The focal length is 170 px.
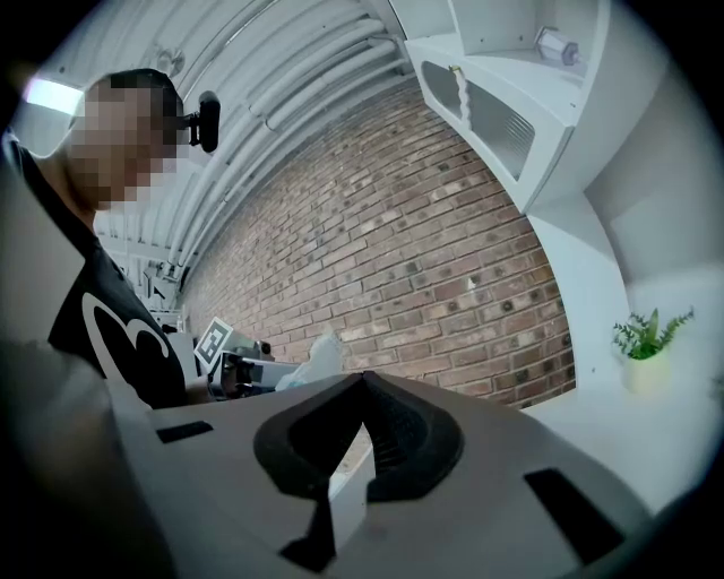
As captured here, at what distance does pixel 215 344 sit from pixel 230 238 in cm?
171.5

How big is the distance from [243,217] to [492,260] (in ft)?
5.824

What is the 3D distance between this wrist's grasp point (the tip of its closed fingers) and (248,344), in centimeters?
19.6

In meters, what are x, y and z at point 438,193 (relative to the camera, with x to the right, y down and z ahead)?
(0.290, -0.364, 0.585)

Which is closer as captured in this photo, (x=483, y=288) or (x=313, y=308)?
(x=483, y=288)

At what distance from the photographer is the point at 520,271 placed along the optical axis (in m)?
0.437

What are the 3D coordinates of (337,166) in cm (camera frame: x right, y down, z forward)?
(-14.4, -67.8, 83.7)

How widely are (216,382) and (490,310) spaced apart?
2.185 feet

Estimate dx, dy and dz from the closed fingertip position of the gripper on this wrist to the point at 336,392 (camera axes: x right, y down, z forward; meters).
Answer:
(-0.008, 0.004, -0.022)

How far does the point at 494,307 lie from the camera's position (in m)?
0.467

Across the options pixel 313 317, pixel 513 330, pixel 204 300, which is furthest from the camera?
pixel 204 300

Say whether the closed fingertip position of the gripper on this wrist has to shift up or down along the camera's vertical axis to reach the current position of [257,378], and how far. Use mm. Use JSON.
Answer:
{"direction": "down", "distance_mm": 49}

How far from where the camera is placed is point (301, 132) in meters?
1.018

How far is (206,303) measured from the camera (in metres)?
1.539

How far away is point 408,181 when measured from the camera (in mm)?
643

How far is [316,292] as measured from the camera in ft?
2.601

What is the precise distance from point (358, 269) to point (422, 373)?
468 mm

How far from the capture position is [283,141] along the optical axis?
3.426 ft

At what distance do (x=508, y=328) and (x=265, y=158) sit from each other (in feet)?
5.938

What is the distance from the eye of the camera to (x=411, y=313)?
589 mm

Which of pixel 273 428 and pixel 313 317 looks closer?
pixel 273 428

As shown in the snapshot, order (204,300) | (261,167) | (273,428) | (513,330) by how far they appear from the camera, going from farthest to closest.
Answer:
1. (204,300)
2. (261,167)
3. (513,330)
4. (273,428)

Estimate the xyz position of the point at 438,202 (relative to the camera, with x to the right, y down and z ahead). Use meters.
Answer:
(0.285, -0.323, 0.583)

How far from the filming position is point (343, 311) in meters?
0.714

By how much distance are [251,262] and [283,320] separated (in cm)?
56.1

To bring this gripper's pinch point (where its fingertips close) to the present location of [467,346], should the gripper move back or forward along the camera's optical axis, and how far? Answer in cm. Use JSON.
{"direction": "forward", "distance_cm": 38.5}

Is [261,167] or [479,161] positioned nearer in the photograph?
[479,161]
